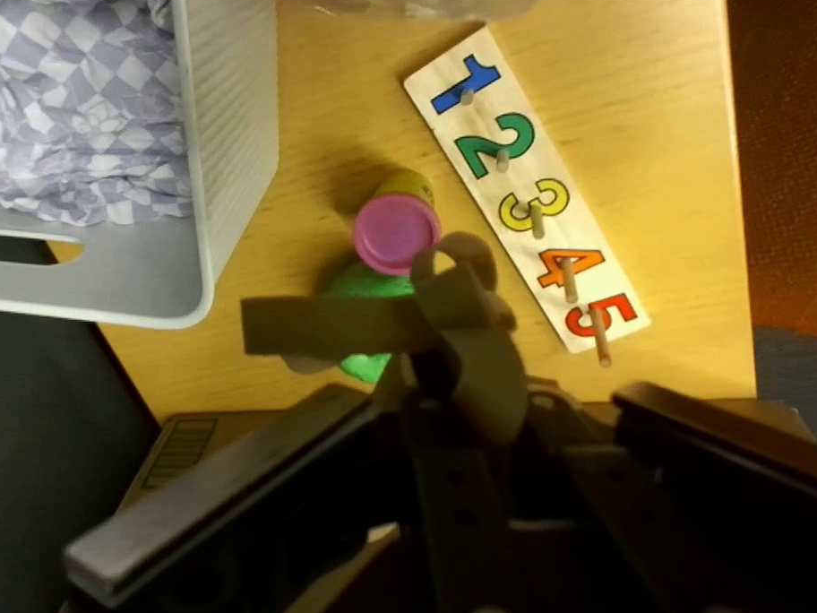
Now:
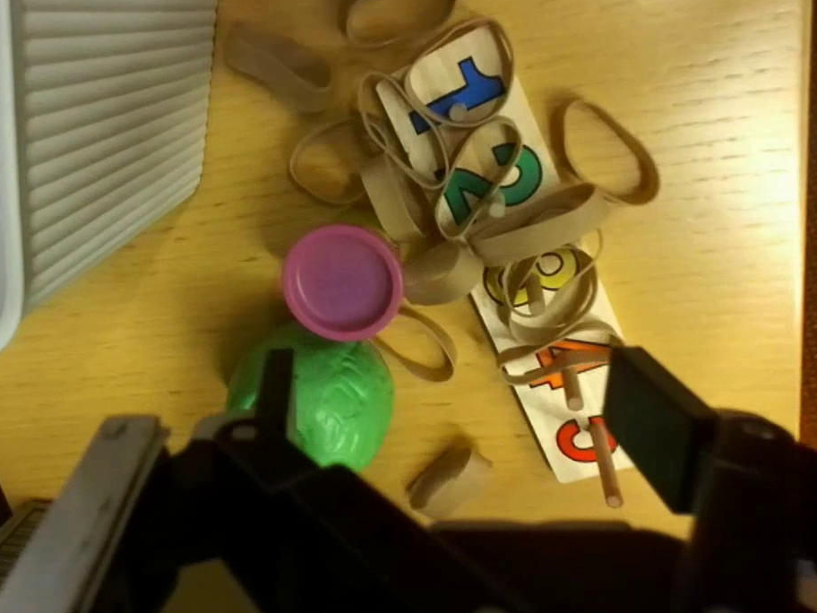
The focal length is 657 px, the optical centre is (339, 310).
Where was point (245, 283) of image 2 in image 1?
[319, 236]
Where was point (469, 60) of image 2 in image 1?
[471, 56]
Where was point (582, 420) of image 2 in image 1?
[583, 307]
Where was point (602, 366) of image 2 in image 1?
[592, 267]
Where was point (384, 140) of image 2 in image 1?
[413, 120]
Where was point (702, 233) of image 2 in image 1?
[660, 159]
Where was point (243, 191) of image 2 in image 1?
[309, 169]
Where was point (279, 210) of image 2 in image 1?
[339, 179]
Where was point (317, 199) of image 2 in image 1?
[366, 168]
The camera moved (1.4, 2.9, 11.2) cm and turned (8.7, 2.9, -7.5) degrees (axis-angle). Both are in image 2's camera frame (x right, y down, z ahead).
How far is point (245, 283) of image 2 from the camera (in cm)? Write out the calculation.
Same point in image 1: (319, 236)
Lens distortion: small
With the camera's turn undone = (319, 236) rotated by (-8.7, -2.9, 7.5) degrees = (289, 332)
Parallax in y = 332 - 283 = 49 px
Pixels from centre = 332 - 310 = 22 px
Depth = (focal length × move down - pixels from centre × move ahead) / parallax = (657 × 2.9 - 22 × 11.2) / 49 = (1905.3 - 246.4) / 49 = 1658.9 / 49 = 33.9 cm
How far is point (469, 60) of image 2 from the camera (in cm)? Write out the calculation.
Same point in image 1: (471, 56)
Lens distortion: small
With the camera's turn undone = (471, 56) rotated by (-8.7, -2.9, 7.5) degrees = (456, 183)
Parallax in y = 183 - 60 = 123 px
Pixels from centre = 183 - 310 = -127 px
Depth = (focal length × move down - pixels from centre × move ahead) / parallax = (657 × 2.9 - (-127) × 11.2) / 123 = (1905.3 - (-1422.4)) / 123 = 3327.7 / 123 = 27.1 cm
